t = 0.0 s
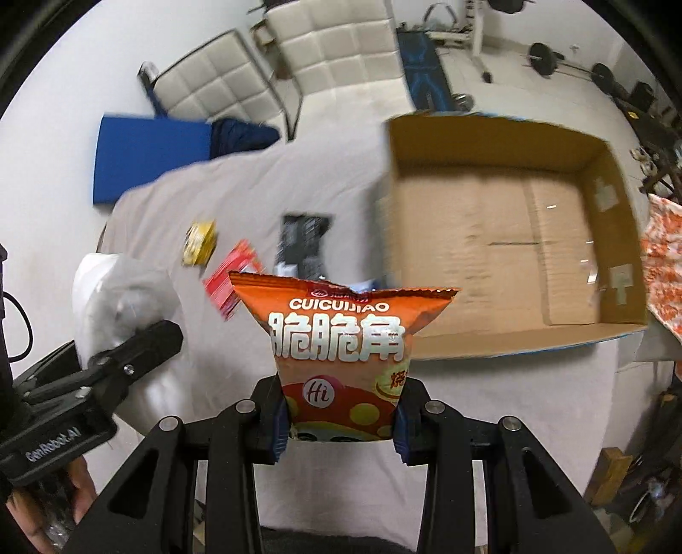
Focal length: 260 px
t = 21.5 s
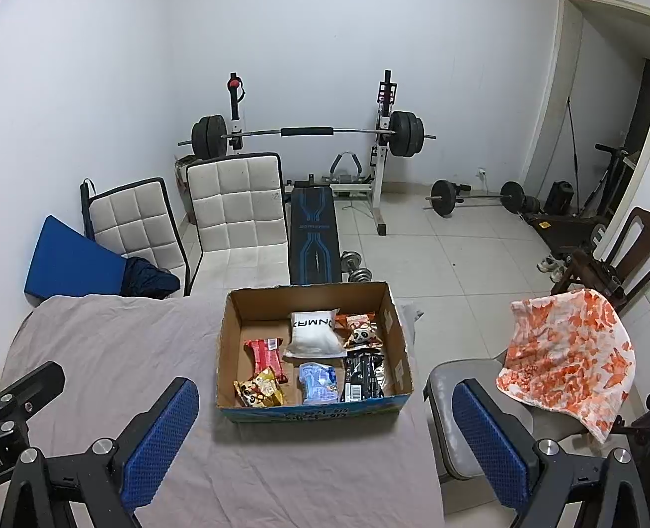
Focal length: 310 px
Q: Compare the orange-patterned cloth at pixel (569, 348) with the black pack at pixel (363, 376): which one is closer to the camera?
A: the black pack
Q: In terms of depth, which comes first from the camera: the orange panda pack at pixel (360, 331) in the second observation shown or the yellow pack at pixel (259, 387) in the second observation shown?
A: the yellow pack
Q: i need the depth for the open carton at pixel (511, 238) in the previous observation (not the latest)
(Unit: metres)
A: 0.299 metres
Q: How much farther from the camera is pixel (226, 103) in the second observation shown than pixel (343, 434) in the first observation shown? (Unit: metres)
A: 1.805 metres
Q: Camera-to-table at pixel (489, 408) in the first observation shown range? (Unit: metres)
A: 0.277 metres
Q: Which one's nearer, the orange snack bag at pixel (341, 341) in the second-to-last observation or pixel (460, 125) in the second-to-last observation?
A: the orange snack bag at pixel (341, 341) in the second-to-last observation
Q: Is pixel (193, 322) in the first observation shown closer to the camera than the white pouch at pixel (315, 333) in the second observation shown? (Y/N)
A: Y
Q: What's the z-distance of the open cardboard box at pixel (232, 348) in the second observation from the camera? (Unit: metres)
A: 0.579 metres
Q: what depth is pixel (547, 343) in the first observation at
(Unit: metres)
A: 0.194 metres
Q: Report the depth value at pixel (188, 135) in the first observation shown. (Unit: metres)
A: 0.668 metres
